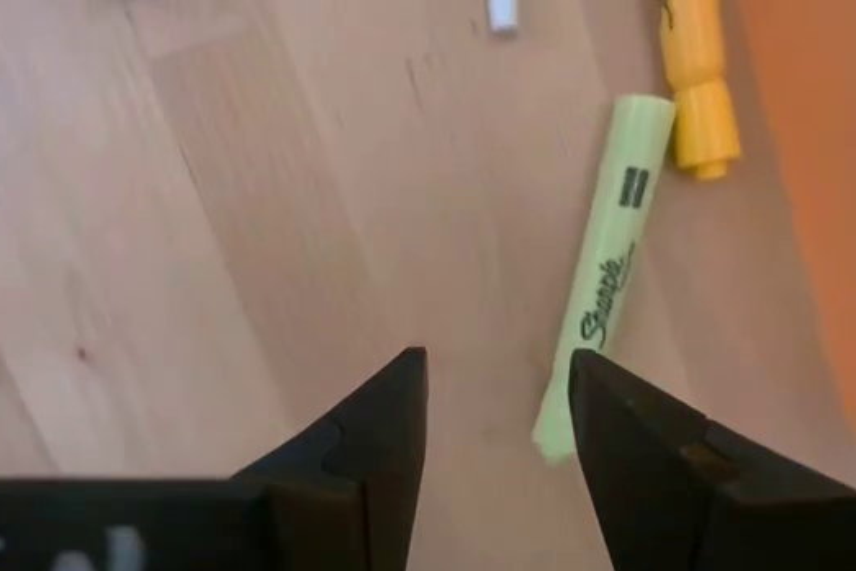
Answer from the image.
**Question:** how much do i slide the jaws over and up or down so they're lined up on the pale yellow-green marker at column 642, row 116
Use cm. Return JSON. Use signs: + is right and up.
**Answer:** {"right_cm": 4.6, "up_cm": 4.9}

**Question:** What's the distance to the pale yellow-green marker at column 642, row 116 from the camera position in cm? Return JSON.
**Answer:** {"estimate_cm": 15.9}

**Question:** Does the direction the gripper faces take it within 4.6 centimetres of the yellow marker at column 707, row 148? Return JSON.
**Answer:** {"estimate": false}

